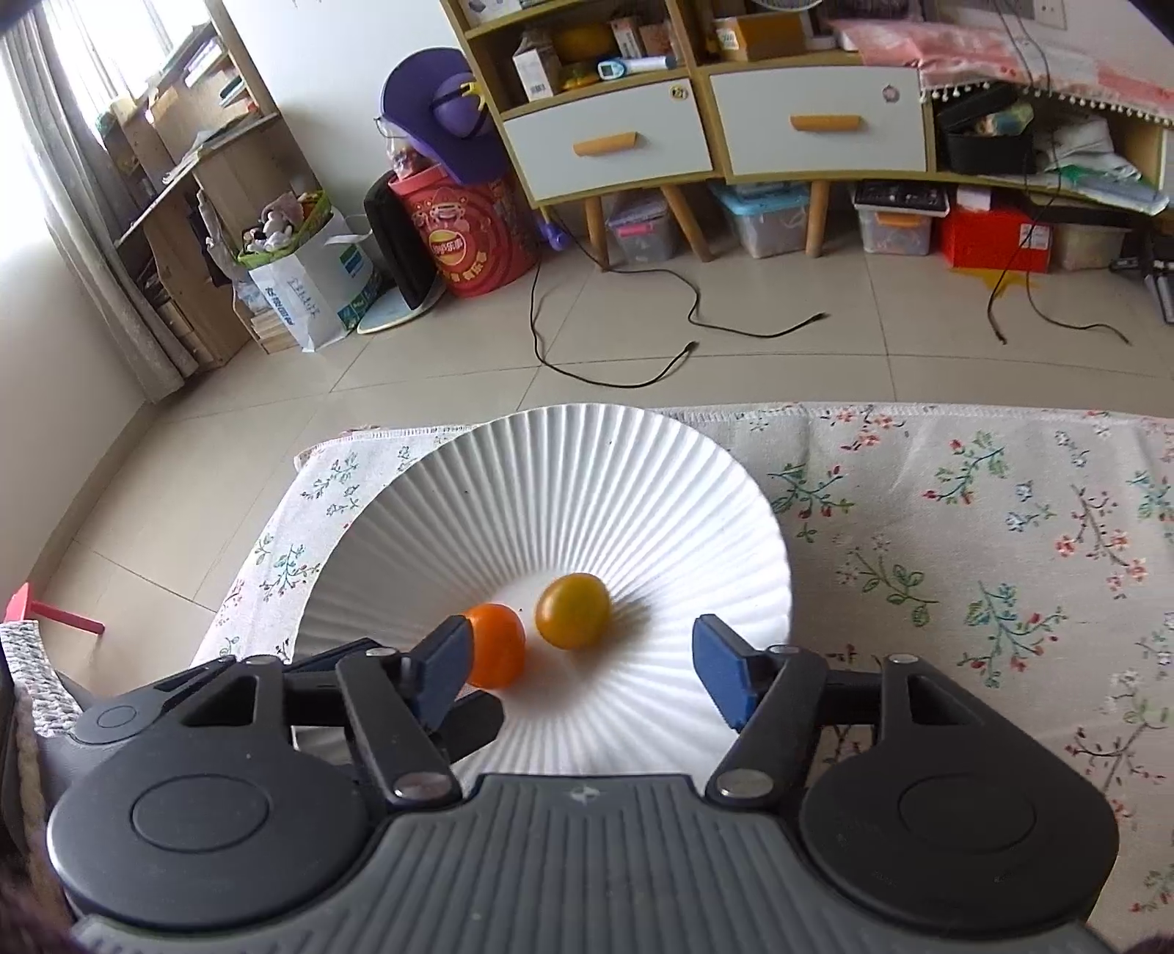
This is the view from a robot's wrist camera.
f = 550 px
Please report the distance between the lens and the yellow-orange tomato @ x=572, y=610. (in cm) 20.1 cm.
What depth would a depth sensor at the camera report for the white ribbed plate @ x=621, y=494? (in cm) 23.2 cm.
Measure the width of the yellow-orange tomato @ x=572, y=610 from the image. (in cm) 2.8 cm.
